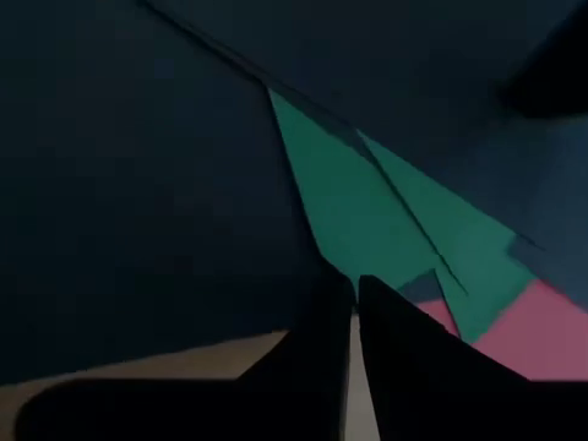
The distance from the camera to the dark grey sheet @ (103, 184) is 0.09m.
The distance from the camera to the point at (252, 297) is 0.10m.
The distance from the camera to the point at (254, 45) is 0.10m.
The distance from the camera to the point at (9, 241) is 0.08m.
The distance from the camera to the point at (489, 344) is 0.15m.
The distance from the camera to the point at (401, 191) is 0.13m.
